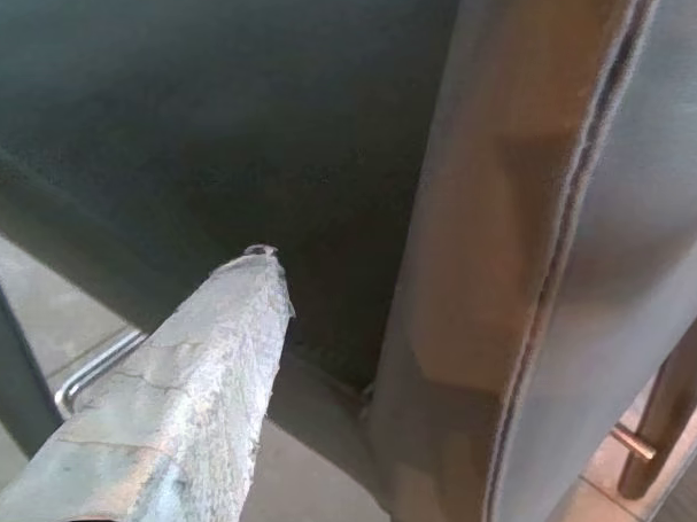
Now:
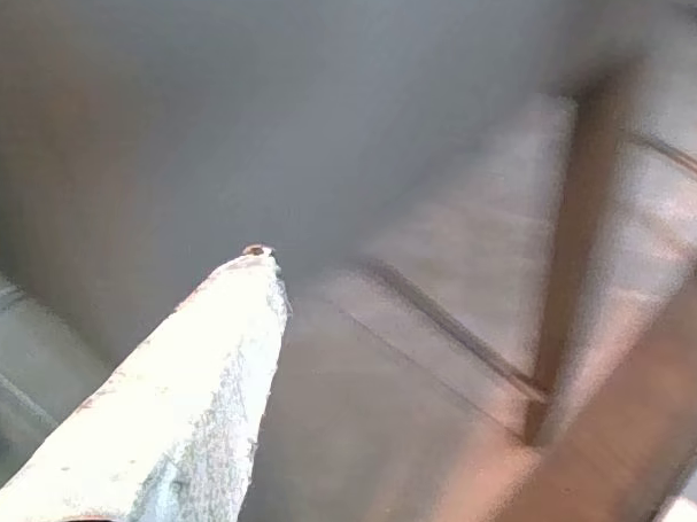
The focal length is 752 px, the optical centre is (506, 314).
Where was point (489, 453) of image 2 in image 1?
[591, 519]
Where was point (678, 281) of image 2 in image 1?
out of view
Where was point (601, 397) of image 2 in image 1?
out of view
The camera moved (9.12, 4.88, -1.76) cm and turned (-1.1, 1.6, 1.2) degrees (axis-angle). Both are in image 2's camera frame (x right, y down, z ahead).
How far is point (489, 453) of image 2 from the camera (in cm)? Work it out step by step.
In image 1: (591, 519)
Lens distortion: small
Corrected for the turn = (591, 519) rotated by (1.1, -1.6, -1.2) degrees = (574, 501)
Parallax in x = 574 − 489 = 85 px
Pixels from centre = 574 − 506 = 68 px
Depth = (focal length × move right − pixels from centre × move ahead) ÷ parallax = (752 × 9.12 − 68 × (-1.76)) ÷ 85 = (6858.24 − (-119.68)) ÷ 85 = 6977.92 ÷ 85 = 82.1 cm
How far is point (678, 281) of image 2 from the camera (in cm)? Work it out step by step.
In image 1: out of view, so can't triangulate
Estimated depth ≈ 104.7 cm
